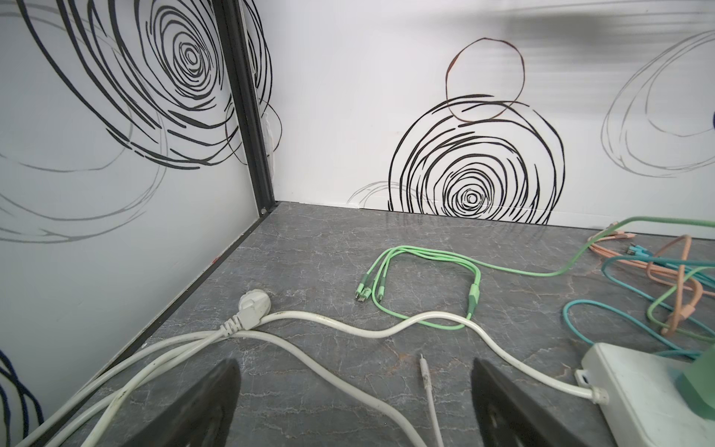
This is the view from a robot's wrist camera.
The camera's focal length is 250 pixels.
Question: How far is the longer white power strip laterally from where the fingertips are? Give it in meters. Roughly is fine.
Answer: right by 0.21

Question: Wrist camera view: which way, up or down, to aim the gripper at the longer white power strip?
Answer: down

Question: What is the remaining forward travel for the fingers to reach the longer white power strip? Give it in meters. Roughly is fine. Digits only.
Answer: 0.04

